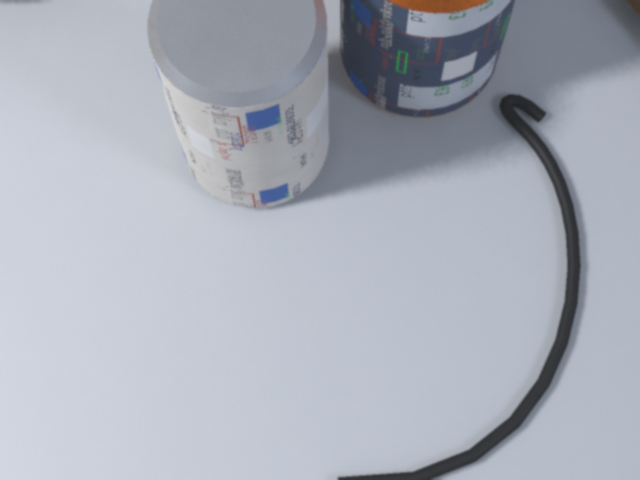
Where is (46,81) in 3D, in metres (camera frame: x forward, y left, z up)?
(0.578, 0.127, 0.074)

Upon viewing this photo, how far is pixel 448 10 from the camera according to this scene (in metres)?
0.468

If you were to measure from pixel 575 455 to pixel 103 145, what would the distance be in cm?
25.1

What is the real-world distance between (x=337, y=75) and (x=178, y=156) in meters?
0.083

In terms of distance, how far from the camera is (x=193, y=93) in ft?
1.463

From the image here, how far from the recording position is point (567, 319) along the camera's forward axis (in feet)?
1.757

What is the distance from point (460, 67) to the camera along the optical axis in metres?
0.521

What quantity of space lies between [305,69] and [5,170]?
18.4 centimetres

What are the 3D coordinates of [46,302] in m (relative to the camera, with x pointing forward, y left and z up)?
(0.547, 0.120, -0.028)

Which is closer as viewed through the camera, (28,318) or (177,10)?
(177,10)

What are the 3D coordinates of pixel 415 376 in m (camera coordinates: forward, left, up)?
(0.535, -0.041, -0.059)

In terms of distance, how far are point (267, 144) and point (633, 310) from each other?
0.181 meters

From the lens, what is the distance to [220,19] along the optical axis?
1.480 feet

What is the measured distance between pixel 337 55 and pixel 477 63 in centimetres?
8.0

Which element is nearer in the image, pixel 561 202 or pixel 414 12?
pixel 414 12

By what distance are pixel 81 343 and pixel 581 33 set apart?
27.0cm

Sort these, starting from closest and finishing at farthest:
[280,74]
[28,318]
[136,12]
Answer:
[280,74] → [28,318] → [136,12]

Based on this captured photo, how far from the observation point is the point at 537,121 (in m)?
0.566

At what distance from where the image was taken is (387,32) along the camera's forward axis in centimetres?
49.5

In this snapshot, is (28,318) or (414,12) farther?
(28,318)

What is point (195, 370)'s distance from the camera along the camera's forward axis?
537 mm

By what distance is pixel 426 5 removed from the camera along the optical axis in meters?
0.468

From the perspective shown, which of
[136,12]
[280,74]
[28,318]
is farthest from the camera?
[136,12]
